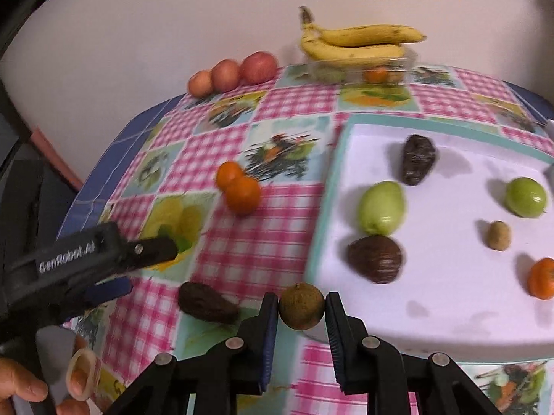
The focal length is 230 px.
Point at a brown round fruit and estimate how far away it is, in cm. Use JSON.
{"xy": [303, 303], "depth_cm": 11.2}
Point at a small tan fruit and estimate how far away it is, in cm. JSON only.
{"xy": [500, 234], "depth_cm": 13.9}
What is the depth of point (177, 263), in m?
0.224
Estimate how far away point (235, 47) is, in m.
0.394
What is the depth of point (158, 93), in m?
0.514
